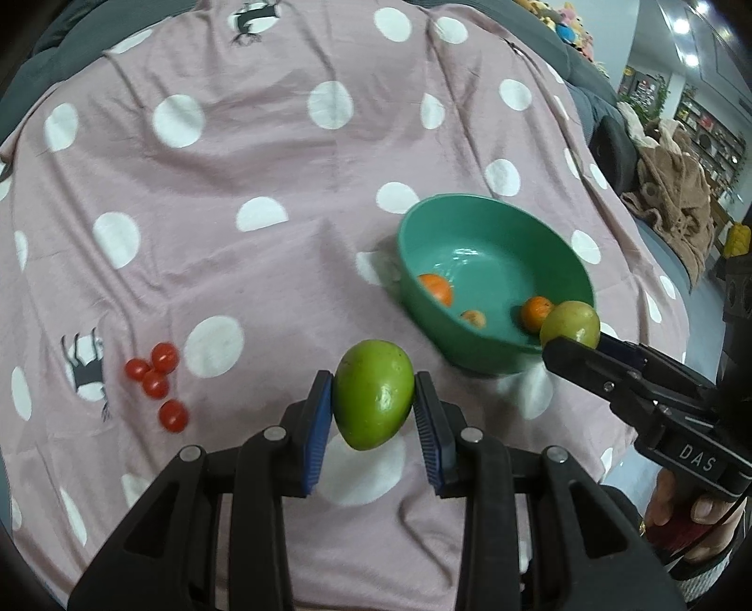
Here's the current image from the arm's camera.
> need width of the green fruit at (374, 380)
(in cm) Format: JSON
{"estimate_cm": 3}
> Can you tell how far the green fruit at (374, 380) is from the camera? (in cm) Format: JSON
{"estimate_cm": 10}
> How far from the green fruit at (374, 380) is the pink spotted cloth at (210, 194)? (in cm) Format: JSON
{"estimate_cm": 34}
